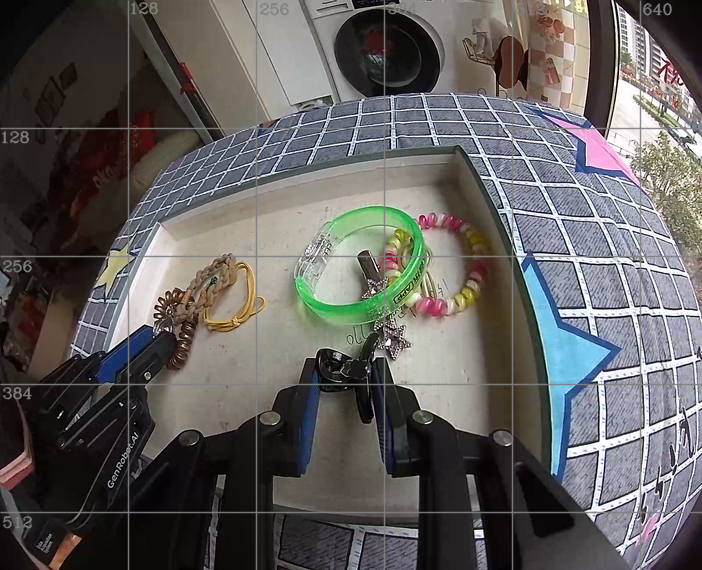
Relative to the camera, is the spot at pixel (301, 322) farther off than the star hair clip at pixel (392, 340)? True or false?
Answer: True
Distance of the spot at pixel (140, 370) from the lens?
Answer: 12.2 centimeters
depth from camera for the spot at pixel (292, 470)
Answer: 6.3 centimeters
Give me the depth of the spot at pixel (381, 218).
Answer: 16.3 centimeters
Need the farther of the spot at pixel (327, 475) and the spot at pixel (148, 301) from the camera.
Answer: The spot at pixel (148, 301)
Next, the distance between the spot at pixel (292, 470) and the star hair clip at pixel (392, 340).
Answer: 8.3 centimeters
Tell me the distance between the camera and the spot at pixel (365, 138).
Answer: 25.1 centimeters
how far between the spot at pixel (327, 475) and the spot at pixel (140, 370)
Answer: 12.1 centimeters
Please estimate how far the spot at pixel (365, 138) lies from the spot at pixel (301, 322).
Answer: 21.3 centimeters
